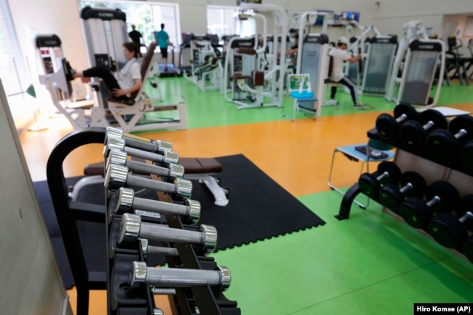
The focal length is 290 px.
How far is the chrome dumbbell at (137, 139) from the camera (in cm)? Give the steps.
Edges: (105, 135), (172, 145)
Physical size ≈ 24.1 cm
Size in pixels = √((172 - 105)² + (145 - 135)²) = 68 px
Distance = focal length × physical size / size in pixels = 290 × 24.1 / 68 = 102.8 cm
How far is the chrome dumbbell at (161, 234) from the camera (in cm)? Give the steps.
Edges: (120, 228), (217, 237)
Physical size ≈ 20.7 cm
Size in pixels = √((217 - 120)² + (237 - 228)²) = 97 px
Distance = focal length × physical size / size in pixels = 290 × 20.7 / 97 = 61.9 cm
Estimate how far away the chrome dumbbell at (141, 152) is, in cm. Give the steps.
Edges: (105, 148), (177, 155)
Physical size ≈ 24.0 cm
Size in pixels = √((177 - 105)² + (155 - 148)²) = 72 px
Distance = focal length × physical size / size in pixels = 290 × 24.0 / 72 = 96.7 cm
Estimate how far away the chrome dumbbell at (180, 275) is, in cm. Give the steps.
Edges: (131, 273), (231, 278)
Physical size ≈ 18.7 cm
Size in pixels = √((231 - 131)² + (278 - 273)²) = 100 px
Distance = focal length × physical size / size in pixels = 290 × 18.7 / 100 = 54.2 cm
